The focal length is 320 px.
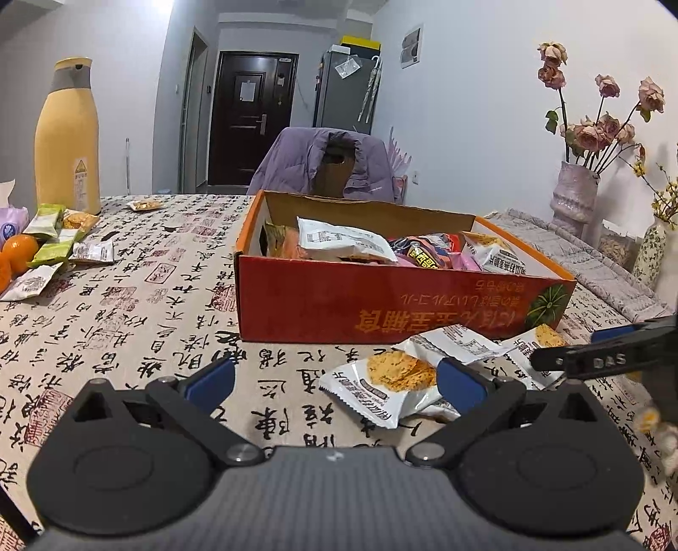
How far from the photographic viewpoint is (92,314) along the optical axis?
0.715 feet

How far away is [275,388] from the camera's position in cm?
19.3

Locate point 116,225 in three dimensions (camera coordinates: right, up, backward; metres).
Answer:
(-0.359, 0.093, -0.420)

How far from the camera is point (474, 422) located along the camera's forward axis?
6.9cm

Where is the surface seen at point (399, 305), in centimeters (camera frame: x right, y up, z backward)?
(4.6, -1.7, -23.3)

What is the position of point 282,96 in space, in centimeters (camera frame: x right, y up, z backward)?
(-78.6, 271.4, -400.6)

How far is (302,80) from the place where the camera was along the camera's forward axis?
3.932 metres

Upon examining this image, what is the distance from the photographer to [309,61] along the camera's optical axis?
12.432 ft

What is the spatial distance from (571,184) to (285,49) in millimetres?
4494

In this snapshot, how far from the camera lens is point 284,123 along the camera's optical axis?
13.813 ft

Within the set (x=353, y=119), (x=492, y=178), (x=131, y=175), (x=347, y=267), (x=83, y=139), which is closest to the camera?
(x=347, y=267)

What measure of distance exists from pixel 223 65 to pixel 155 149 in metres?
2.416

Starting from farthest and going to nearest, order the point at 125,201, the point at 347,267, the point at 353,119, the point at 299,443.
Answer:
the point at 353,119 > the point at 125,201 > the point at 347,267 > the point at 299,443

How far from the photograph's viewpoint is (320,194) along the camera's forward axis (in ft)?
4.095

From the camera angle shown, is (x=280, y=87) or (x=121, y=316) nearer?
(x=121, y=316)

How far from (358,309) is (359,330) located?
0.065 feet

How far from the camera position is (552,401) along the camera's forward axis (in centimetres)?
7.1

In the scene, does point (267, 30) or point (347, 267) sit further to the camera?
point (267, 30)

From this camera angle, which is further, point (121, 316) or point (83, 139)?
point (83, 139)

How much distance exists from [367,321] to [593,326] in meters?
0.340

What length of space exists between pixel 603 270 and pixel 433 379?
2.134ft

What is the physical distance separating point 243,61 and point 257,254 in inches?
188.36

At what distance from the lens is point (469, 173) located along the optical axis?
1.385 meters
